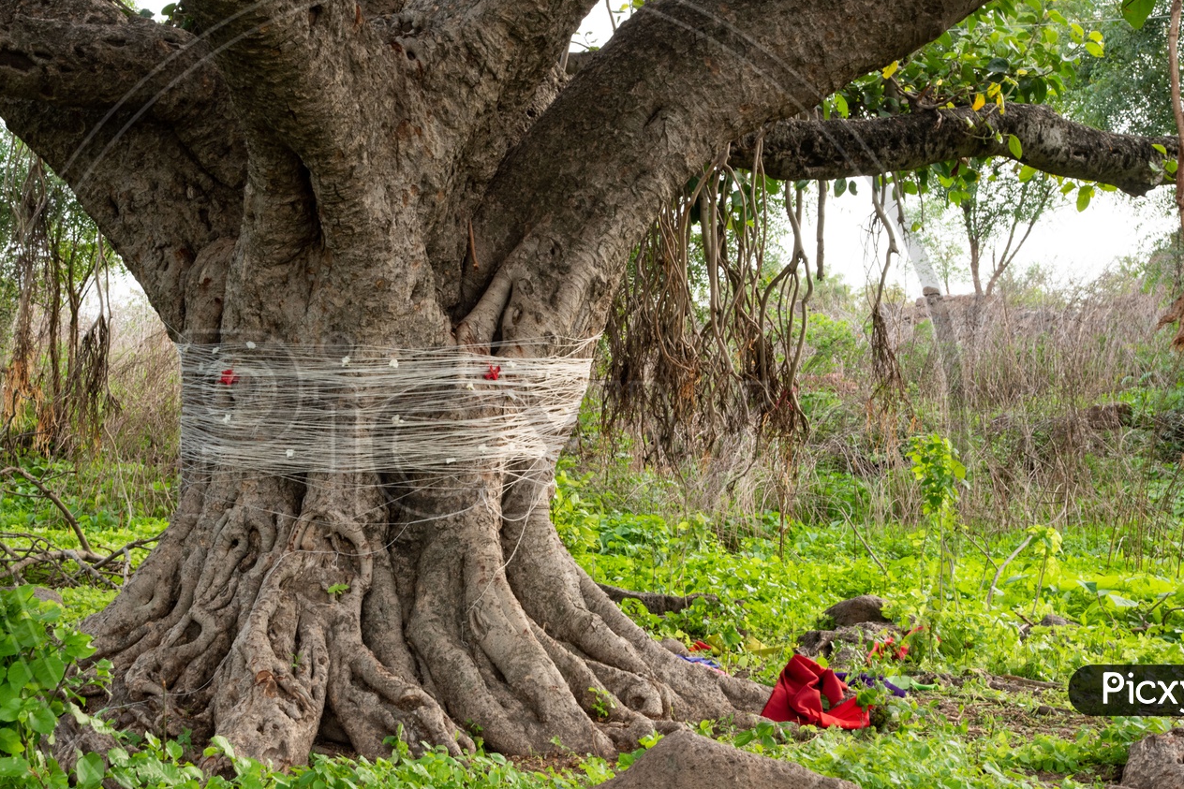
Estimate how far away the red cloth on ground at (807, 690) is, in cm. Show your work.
Edges: (761, 712), (869, 712)
Physical size ~ 34.8 cm
Size in the image = 869 - 761 = 108 px
Focal length ~ 1110 px
Distance = focal length * physical size / size in the image = 1110 * 34.8 / 108 = 357.7 cm
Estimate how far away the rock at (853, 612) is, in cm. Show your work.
Edges: (825, 613), (882, 607)
Physical size ~ 26.3 cm
Size in the image = sqrt((882 - 825)**2 + (613 - 607)**2) = 57 px
Distance = focal length * physical size / size in the image = 1110 * 26.3 / 57 = 512.2 cm
